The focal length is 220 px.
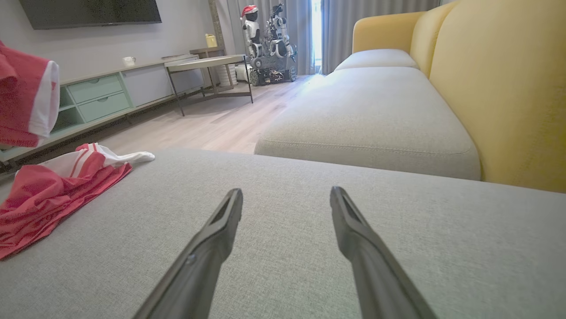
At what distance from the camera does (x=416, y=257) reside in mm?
202

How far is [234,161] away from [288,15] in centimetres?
373.7

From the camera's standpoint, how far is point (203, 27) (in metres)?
3.111

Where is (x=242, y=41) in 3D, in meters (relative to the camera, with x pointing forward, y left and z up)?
(3.650, 0.683, 2.299)

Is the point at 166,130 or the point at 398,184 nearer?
the point at 398,184

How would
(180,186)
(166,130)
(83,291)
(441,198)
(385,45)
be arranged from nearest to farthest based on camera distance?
(83,291) < (441,198) < (180,186) < (166,130) < (385,45)

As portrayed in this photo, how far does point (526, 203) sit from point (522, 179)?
0.205 m

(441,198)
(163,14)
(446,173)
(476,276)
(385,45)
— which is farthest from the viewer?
(163,14)

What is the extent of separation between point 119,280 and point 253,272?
0.145 m

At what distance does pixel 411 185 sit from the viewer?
308 mm

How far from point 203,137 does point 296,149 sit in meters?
1.261

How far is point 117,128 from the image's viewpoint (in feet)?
6.904

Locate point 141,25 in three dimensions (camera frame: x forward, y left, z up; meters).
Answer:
(2.322, 1.568, 1.683)

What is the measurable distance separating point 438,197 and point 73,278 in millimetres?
446

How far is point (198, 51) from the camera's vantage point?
268.8 cm

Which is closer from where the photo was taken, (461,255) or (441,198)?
(461,255)

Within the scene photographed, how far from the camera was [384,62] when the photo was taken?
1.515 m

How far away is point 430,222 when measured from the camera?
23.9 cm

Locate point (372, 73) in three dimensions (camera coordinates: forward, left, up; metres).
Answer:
(1.133, -0.470, 0.545)

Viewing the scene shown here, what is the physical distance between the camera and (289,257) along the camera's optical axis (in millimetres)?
218

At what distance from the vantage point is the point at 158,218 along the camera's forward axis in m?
0.298

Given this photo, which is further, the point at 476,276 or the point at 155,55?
the point at 155,55

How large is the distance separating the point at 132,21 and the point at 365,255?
3082 mm
